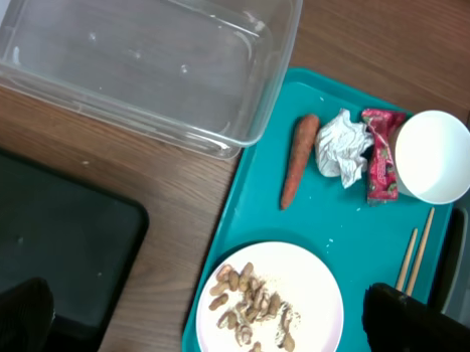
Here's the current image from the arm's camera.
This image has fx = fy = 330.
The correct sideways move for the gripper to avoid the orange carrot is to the left.
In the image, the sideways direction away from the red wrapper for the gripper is left.
